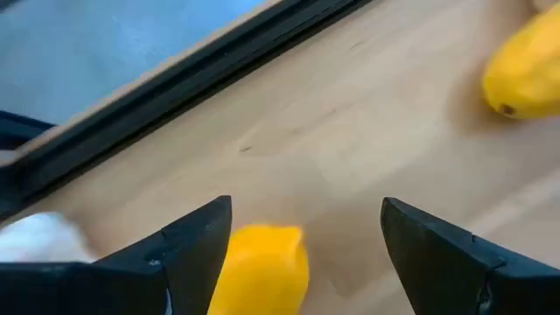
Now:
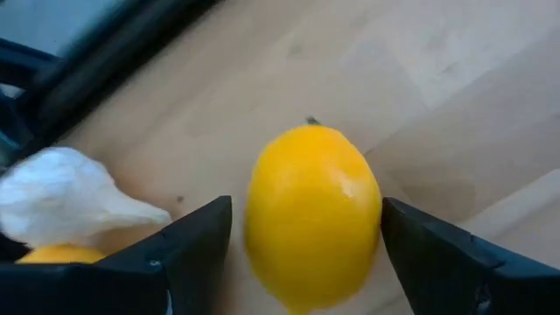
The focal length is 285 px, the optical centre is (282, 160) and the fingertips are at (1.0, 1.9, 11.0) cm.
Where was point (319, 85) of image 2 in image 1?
[264, 176]
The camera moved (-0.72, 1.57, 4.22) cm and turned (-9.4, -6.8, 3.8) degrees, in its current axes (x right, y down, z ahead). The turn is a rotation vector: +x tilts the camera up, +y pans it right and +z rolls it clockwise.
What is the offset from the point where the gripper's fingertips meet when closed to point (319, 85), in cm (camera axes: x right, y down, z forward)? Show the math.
In image 1: (264, 176)
Lens distortion: small
Corrected for the turn = (264, 176) rotated by (9.4, 6.8, -3.8) degrees = (297, 129)
Parallax in y = 129 − 85 = 44 px
Pixels from centre = 129 − 160 = -31 px
Depth = (focal length × move down − pixels from centre × move ahead) / parallax = (285 × 1.57 − (-31) × 4.22) / 44 = (447.45 − (-130.82)) / 44 = 578.27 / 44 = 13.1 cm
Right of the camera = (x − centre x) × depth / focal length = (319 − 282) × 13.1 / 285 = 1.7 cm
Down from the camera = (y − centre y) × depth / focal length = (85 − 160) × 13.1 / 285 = -3.4 cm
Offset = (right, down, depth) − fingertips = (1.7, -3.4, 13.1) − (1.0, 1.9, 11.0) = (0.7, -5.3, 2.1) cm
Between the fingers? no
